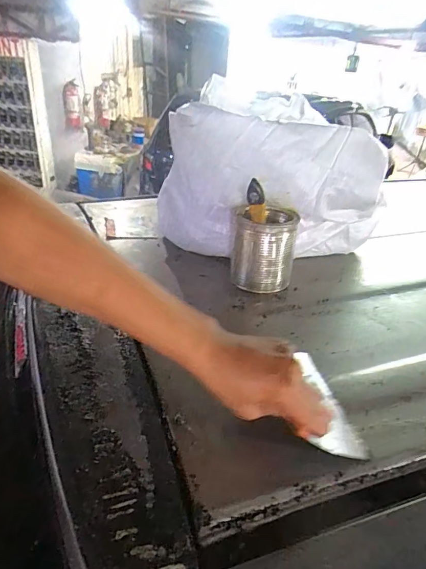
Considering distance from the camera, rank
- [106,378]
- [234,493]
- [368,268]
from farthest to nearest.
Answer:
[368,268] → [106,378] → [234,493]

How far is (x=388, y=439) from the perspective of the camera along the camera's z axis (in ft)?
1.36

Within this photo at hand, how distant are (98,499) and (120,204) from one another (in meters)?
0.89

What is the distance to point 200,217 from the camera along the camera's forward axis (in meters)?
0.70

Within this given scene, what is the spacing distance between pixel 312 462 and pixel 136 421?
18.0 centimetres

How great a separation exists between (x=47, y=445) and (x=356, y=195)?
0.53 meters

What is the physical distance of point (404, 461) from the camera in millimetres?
398

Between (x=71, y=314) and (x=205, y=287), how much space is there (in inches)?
8.52

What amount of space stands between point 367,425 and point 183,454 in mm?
199

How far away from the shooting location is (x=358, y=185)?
61.1cm

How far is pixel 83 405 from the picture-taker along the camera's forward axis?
0.42 m

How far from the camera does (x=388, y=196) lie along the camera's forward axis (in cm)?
147.5

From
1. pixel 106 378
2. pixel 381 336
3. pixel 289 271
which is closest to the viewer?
pixel 106 378

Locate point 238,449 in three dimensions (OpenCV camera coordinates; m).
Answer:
(0.025, 0.164, 0.390)

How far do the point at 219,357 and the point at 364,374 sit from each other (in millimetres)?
226

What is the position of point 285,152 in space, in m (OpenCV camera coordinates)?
(0.103, -0.188, 0.610)

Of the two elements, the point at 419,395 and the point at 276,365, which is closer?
the point at 276,365

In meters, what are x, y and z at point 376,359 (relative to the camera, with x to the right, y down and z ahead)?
(0.209, 0.096, 0.517)

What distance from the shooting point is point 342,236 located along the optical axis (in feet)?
2.47

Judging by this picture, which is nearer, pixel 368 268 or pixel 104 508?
pixel 104 508

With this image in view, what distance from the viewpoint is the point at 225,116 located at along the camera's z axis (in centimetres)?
62.6

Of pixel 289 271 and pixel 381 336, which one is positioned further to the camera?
pixel 289 271

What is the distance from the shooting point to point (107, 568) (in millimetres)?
293
